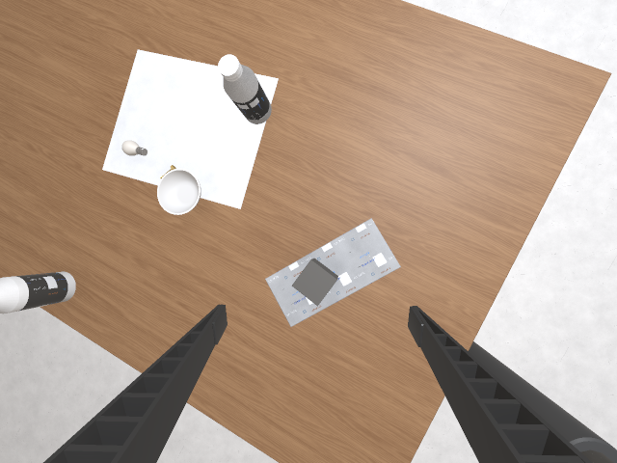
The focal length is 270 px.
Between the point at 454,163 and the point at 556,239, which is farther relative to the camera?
the point at 556,239

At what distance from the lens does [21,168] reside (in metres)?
0.558

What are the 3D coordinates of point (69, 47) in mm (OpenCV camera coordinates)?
(-491, -378, 556)

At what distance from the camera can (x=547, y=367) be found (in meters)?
1.000

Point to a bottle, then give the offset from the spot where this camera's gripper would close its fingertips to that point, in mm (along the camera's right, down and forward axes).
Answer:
(244, 90), offset (-99, -257, 236)

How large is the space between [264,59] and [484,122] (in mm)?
398

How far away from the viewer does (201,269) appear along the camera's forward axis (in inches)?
19.47

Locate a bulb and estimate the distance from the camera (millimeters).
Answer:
(133, 149), 499 millimeters

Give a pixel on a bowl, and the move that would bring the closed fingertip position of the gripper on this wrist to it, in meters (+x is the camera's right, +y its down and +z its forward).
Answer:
(178, 191), offset (-0.246, -0.124, 0.342)

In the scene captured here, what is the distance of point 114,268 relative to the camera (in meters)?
0.518

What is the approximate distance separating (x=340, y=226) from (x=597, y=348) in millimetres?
1201

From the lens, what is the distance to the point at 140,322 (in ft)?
1.659

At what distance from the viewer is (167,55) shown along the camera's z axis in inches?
20.65

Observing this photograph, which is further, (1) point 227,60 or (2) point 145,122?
(2) point 145,122

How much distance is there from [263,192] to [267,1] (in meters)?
0.357

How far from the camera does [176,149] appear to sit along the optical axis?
0.512 meters

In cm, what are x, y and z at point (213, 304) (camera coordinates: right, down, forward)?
(-17.2, 13.2, 48.8)

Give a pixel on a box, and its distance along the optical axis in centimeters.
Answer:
(344,259), 36.4 centimeters

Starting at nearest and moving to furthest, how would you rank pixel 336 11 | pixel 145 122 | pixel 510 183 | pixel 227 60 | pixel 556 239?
pixel 227 60, pixel 510 183, pixel 336 11, pixel 145 122, pixel 556 239

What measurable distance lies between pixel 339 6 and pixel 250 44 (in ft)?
0.573

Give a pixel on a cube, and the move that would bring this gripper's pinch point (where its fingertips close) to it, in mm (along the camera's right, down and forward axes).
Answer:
[315,281], offset (4, 10, 168)

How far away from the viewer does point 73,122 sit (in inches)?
21.49
